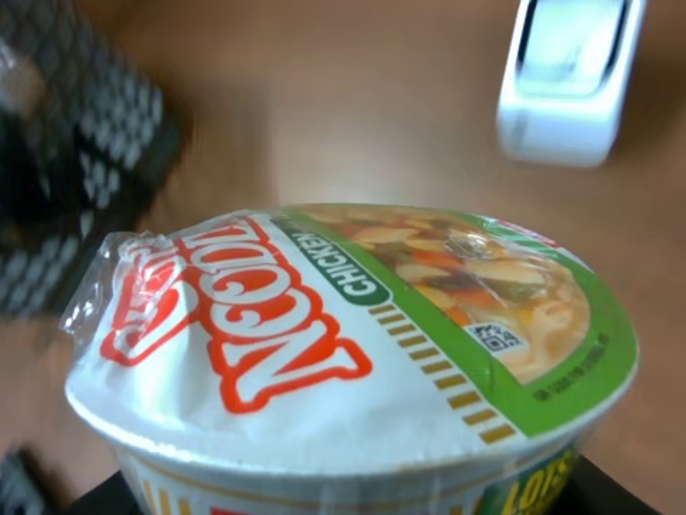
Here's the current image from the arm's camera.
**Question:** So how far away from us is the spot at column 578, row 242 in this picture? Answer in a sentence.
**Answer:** I'd say 36.6 cm.

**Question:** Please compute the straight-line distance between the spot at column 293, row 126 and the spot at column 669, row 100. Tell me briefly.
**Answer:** roughly 37.8 cm

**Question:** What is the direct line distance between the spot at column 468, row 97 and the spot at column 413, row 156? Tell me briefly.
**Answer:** About 8.0 cm apart.

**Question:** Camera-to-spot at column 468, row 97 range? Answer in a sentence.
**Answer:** It's 45.8 cm away.

